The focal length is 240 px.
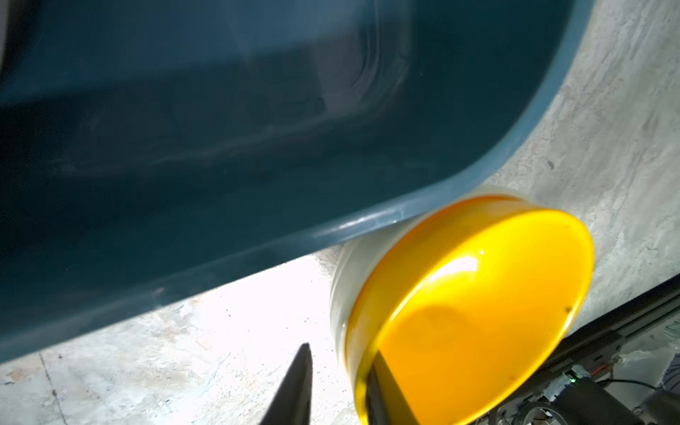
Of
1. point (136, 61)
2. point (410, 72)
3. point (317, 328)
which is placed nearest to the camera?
point (136, 61)

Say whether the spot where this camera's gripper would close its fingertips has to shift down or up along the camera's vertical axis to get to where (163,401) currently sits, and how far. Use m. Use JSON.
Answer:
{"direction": "down", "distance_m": 0.061}

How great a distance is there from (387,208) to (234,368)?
0.527 feet

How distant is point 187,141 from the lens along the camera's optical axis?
0.11 metres

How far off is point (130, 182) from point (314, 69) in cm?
9.4

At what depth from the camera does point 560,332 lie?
4.52 inches

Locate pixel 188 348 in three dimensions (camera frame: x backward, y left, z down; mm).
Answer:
(-148, 91, 75)

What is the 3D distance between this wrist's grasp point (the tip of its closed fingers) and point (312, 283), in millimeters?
65

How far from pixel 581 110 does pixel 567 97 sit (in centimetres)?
1.8

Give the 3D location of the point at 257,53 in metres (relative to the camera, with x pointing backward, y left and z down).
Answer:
(-0.103, 0.034, -0.067)

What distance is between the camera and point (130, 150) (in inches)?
4.01

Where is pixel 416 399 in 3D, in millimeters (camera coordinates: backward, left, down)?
(-127, -43, 90)

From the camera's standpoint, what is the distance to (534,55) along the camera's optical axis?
0.07 meters

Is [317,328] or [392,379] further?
[317,328]

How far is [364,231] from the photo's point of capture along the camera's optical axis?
6.7 centimetres

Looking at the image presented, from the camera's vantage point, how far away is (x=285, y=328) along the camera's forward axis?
0.535 ft

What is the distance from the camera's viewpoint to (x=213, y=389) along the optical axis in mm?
164

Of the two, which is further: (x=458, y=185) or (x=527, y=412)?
(x=527, y=412)

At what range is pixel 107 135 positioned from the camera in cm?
9.8

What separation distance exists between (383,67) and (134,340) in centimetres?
19.4

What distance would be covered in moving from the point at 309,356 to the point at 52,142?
0.13m

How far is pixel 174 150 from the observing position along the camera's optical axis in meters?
0.11

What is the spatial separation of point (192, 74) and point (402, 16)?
97 millimetres

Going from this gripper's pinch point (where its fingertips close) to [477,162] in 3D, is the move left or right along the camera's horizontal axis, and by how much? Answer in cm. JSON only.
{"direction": "right", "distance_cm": 4.2}

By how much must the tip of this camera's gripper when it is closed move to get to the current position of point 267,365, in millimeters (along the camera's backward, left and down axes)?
(-76, 47, 47)

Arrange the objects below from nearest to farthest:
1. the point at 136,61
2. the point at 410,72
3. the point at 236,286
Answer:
the point at 136,61 → the point at 410,72 → the point at 236,286

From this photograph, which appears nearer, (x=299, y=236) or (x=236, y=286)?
(x=299, y=236)
